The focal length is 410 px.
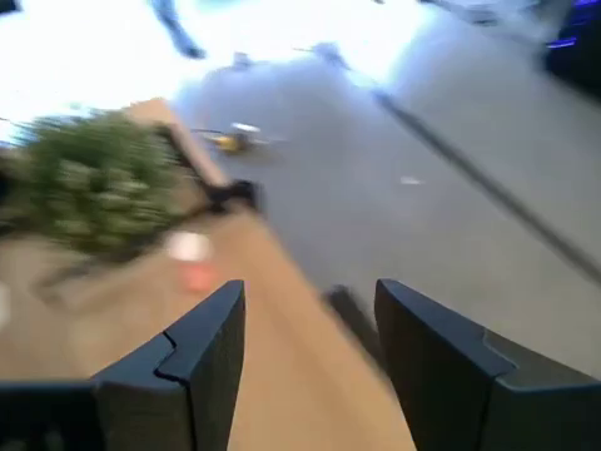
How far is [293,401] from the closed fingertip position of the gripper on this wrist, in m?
0.236

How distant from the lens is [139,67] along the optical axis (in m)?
2.271

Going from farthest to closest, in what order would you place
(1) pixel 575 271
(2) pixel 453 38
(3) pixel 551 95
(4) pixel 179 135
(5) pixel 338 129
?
(2) pixel 453 38 → (3) pixel 551 95 → (5) pixel 338 129 → (1) pixel 575 271 → (4) pixel 179 135

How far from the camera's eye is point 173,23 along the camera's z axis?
8.276ft

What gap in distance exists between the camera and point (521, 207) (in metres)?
1.850

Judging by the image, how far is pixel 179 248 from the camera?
31.4cm

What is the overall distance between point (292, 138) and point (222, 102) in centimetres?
46.1

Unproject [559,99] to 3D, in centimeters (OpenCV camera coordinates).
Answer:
(143.7, -70.2, 233.6)

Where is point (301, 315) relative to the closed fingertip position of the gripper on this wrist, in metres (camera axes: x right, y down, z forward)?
(-0.005, 0.059, 0.247)

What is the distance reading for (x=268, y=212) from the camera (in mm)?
1741

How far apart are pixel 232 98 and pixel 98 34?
3.472 ft

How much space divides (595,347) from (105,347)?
1.702 meters

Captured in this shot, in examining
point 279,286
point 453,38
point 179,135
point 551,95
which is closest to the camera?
point 279,286

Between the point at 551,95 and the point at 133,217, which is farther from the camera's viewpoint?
the point at 551,95

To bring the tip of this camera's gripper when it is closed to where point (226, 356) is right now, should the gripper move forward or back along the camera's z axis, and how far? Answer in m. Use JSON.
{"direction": "back", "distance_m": 0.031}

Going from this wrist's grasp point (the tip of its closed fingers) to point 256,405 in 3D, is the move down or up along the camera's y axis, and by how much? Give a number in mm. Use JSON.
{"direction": "down", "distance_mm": 119}

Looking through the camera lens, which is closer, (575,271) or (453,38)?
(575,271)

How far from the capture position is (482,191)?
189.1cm

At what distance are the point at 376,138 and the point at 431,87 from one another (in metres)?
0.566

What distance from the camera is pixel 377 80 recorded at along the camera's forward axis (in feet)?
7.649

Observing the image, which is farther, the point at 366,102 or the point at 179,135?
the point at 366,102

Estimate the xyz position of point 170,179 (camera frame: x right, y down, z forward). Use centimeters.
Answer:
(-14.6, -5.1, 44.9)

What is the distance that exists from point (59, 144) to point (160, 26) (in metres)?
2.527

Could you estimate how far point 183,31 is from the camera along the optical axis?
2.497 m

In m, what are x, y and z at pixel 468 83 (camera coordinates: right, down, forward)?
(0.956, -0.811, 2.370)

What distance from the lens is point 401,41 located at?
258.5 cm
